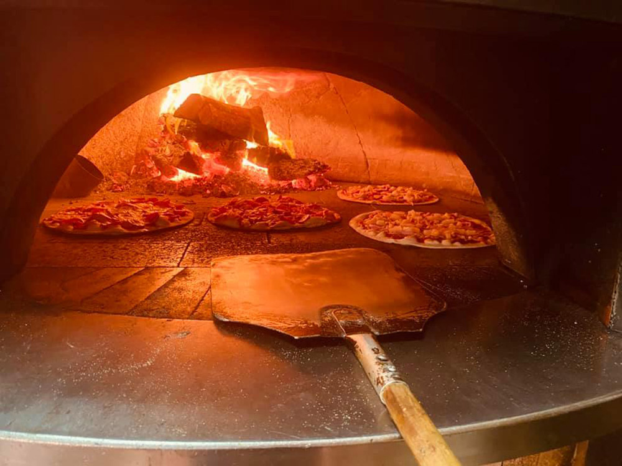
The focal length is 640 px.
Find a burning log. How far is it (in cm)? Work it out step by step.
Pixel: (225, 118)
Opposite edges: (181, 105), (267, 131)
Size in pixels = sqrt((267 - 181)^2 + (131 - 105)^2) = 90 px
Actual size ≈ 23.6 cm
Depth = focal length * actual size / size in pixels = 640 * 23.6 / 90 = 167.8 cm
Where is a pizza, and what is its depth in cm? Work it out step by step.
Pixel: (120, 217)
Opposite edges: (41, 222), (192, 212)
Size in pixels = sqrt((192 - 41)^2 + (222 - 212)^2) = 151 px
Actual size ≈ 30.9 cm
Depth = focal length * actual size / size in pixels = 640 * 30.9 / 151 = 131.0 cm
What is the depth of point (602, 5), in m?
0.836
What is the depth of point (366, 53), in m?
0.999
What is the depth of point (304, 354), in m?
0.875
